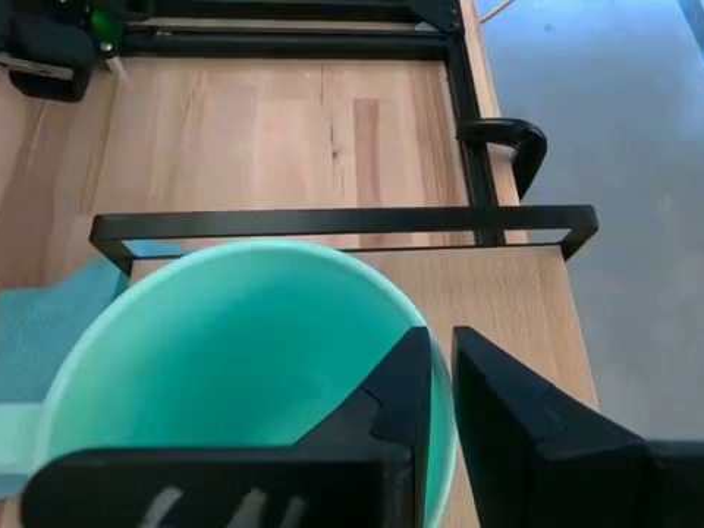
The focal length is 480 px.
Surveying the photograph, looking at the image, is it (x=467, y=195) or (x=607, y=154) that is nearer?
(x=467, y=195)

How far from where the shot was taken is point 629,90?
5.598 feet

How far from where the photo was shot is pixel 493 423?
0.234ft

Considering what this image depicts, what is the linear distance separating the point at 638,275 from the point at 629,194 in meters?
0.302

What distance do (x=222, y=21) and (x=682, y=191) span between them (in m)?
1.615

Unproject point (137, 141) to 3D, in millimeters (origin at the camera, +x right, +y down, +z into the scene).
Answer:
(-185, -106, 435)

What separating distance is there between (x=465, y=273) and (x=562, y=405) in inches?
6.09

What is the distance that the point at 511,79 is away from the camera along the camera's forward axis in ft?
5.638

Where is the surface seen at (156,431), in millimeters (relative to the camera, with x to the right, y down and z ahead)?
(-52, 45, 134)

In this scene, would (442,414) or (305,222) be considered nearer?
(442,414)

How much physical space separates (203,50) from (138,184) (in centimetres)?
15.6

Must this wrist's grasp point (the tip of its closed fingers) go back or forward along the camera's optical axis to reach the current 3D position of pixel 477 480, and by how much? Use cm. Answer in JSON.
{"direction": "back", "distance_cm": 2.6}

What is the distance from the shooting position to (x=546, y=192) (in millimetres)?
1499

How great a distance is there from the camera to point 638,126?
1.632 meters

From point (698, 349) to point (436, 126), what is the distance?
4.238 ft

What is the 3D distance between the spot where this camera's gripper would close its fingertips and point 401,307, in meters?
0.015

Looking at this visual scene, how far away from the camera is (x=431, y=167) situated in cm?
42.5

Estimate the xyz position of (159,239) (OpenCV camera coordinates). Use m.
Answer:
(-0.077, -0.010, 0.202)

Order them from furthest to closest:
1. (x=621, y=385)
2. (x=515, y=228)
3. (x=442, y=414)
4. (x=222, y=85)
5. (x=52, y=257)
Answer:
(x=621, y=385) > (x=222, y=85) > (x=52, y=257) > (x=515, y=228) > (x=442, y=414)

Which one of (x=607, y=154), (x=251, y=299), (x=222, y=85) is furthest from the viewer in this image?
(x=607, y=154)

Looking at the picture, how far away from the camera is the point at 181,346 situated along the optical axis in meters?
0.133

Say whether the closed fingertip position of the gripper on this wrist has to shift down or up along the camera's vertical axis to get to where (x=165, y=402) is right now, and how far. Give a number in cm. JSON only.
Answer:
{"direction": "down", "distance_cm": 1.9}

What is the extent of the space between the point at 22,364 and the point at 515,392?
1.024 ft

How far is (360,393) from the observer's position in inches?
2.84

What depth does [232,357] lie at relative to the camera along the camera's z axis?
147mm

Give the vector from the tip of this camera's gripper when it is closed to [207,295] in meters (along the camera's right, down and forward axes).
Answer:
(-0.059, -0.011, 0.019)

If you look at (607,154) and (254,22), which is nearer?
(254,22)
